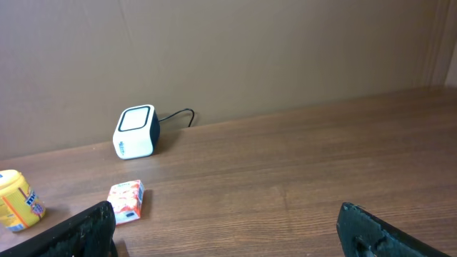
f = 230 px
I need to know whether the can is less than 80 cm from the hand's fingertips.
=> Yes
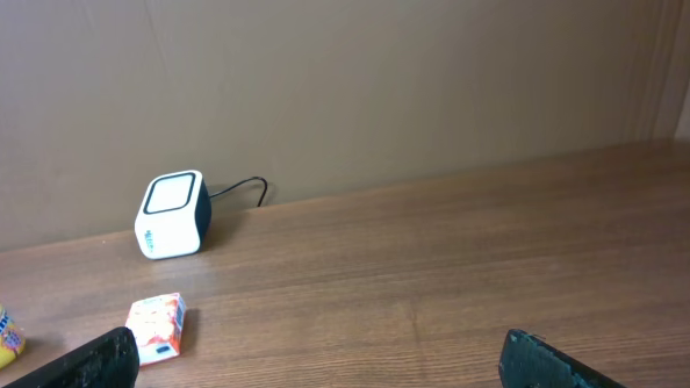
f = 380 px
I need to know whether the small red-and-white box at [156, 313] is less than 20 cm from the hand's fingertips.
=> No
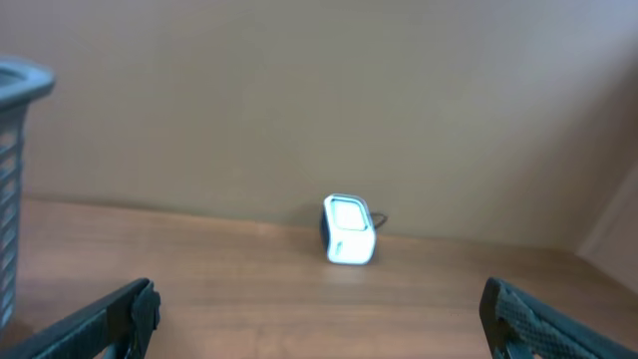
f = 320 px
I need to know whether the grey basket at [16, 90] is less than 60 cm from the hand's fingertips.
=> Yes
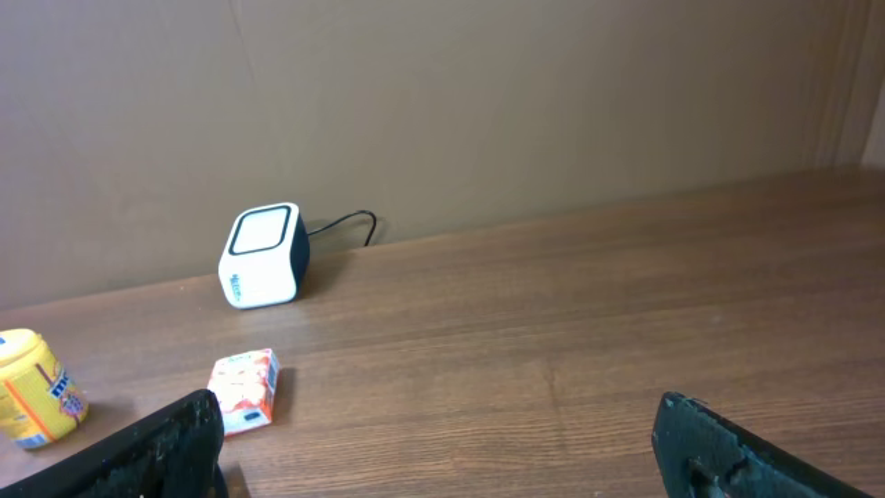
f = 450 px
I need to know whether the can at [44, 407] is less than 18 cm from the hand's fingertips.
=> No
